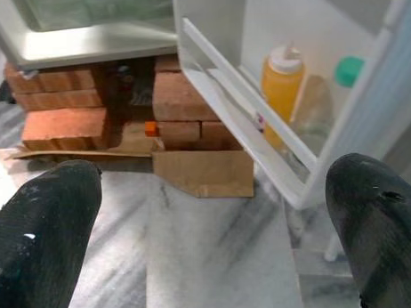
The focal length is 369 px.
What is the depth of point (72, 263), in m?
0.08
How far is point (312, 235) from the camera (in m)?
0.79
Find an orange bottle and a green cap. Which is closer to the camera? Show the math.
Orange bottle: pixel (283, 81), depth ~ 44.1 cm
Green cap: pixel (347, 69), depth ~ 39.4 cm
Compare the depths: 39.4 < 44.1
Answer: green cap
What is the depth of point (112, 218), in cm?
84.1
